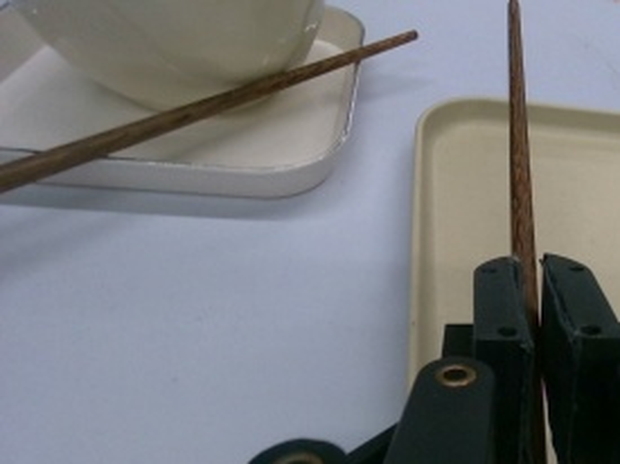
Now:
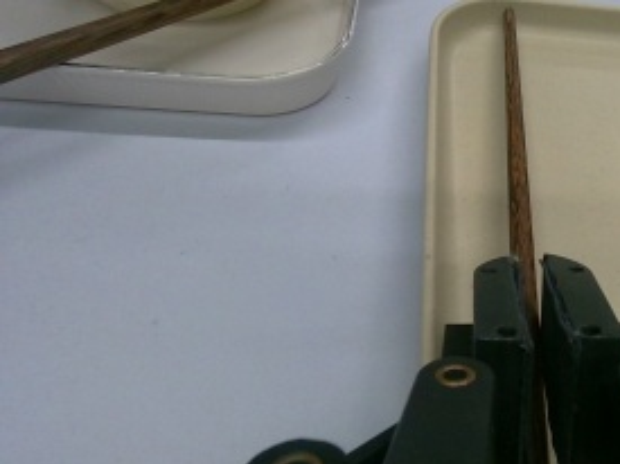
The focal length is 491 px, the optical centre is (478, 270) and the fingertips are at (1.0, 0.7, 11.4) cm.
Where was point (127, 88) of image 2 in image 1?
[155, 177]
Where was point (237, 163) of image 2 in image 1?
[247, 240]
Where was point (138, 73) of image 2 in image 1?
[167, 165]
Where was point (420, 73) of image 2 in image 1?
[406, 161]
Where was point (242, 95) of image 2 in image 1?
[254, 183]
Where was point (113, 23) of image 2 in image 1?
[148, 124]
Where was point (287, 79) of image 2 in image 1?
[294, 170]
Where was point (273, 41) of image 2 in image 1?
[280, 134]
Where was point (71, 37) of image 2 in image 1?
[113, 136]
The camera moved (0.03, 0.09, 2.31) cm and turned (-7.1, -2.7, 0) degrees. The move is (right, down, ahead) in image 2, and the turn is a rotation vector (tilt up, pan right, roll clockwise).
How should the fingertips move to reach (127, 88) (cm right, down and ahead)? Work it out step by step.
In image 1: (155, 177)
Lens distortion: small
Corrected for the turn = (155, 177) rotated by (7.1, 2.7, 0) degrees = (178, 116)
Parallax in x = 178 − 127 = 51 px
Pixels from centre = 178 − 478 = -300 px
Depth = (focal length × move right − pixels from centre × move ahead) / parallax = (491 × 0.03 − (-300) × 2.31) / 51 = (14.73 − (-693)) / 51 = 707.73 / 51 = 13.9 cm
Right of the camera ≈ -10.1 cm
Down from the camera ≈ -5.2 cm
Offset = (right, down, depth) − fingertips = (-10.1, -5.2, 13.9) − (1.0, 0.7, 11.4) = (-11.1, -5.9, 2.5) cm
Would closing now pinch that exact spot? no
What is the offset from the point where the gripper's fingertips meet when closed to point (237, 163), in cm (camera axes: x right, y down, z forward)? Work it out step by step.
In image 1: (247, 240)
Lens distortion: small
Corrected for the turn = (247, 240) rotated by (7.1, 2.7, 0) degrees = (271, 179)
Parallax in x = 271 − 237 = 34 px
Pixels from centre = 271 − 478 = -207 px
Depth = (focal length × move right − pixels from centre × move ahead) / parallax = (491 × 0.03 − (-207) × 2.31) / 34 = (14.73 − (-478.17)) / 34 = 492.9 / 34 = 14.5 cm
Right of the camera = (x − centre x) × depth / focal length = (237 − 478) × 14.5 / 491 = -7.1 cm
Down from the camera = (y − centre y) × depth / focal length = (163 − 270) × 14.5 / 491 = -3.2 cm
Offset = (right, down, depth) − fingertips = (-7.1, -3.2, 14.5) − (1.0, 0.7, 11.4) = (-8.1, -3.9, 3.1) cm
Would closing now pinch that exact spot? no
